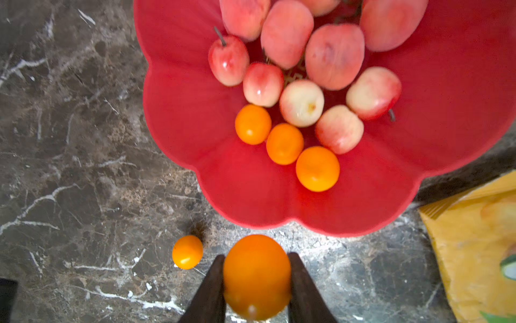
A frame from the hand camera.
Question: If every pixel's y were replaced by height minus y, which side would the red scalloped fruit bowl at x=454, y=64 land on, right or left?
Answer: right

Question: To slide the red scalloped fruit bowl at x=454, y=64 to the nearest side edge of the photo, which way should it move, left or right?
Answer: right

